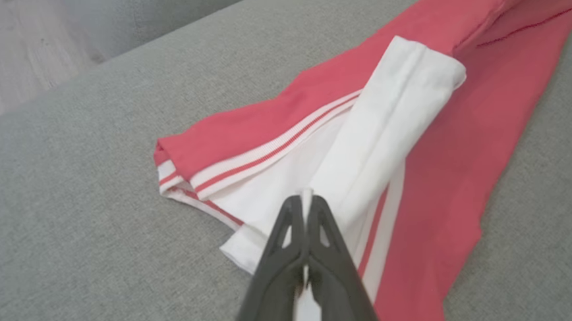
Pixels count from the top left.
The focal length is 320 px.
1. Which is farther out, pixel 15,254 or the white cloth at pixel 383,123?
Pixel 15,254, it's more distant.
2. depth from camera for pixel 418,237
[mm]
168 mm from the camera.
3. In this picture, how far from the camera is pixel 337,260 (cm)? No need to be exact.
Maybe 8 cm.
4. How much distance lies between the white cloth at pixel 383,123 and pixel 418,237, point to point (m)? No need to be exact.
The distance is about 0.07 m.
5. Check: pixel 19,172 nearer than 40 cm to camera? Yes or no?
yes
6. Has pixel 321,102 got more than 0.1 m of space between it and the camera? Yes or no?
yes
